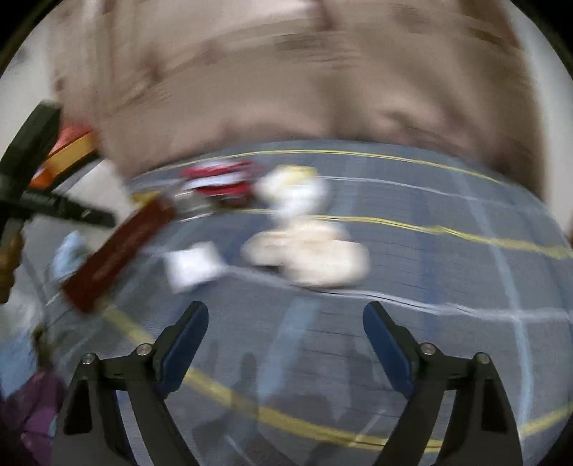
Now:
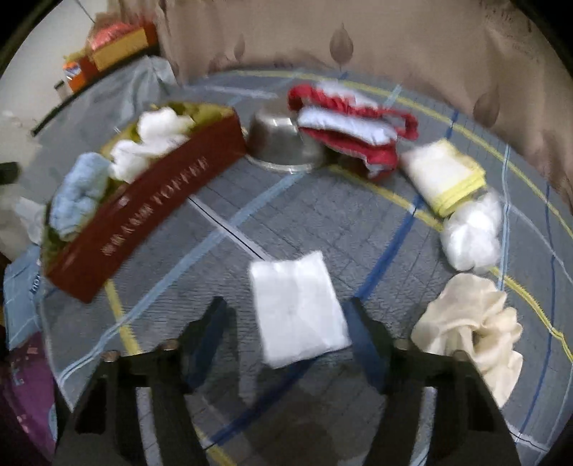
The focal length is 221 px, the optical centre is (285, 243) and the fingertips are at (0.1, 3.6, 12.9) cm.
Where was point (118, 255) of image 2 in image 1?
[103, 281]
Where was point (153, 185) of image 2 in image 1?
[119, 241]
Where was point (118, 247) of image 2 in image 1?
[103, 276]
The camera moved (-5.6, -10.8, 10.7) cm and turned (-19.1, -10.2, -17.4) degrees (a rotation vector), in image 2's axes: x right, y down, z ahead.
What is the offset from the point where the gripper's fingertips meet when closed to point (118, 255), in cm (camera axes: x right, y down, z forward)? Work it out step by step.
Match in image 1: (103, 281)
Lens distortion: too large to triangulate
Depth by eye ≈ 14.9 cm
Right of the camera ≈ -14.3 cm
Down from the camera ≈ 1.0 cm
Offset = (right, down, depth) - fingertips = (-14.3, 1.0, 14.9) - (0.1, 3.6, 12.9) = (-14.4, -2.6, 2.0) cm
Between the fingers? no
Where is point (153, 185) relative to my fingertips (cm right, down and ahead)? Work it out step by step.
Match in image 1: (119, 241)
Lens distortion: too large to triangulate
Depth by eye ≈ 15.2 cm
Right of the camera ≈ -10.7 cm
Down from the camera ≈ -4.7 cm
Offset = (right, down, depth) - fingertips = (-10.7, -4.7, 15.2) - (0.1, 3.6, 12.9) = (-10.8, -8.3, 2.3) cm
Between the fingers? no
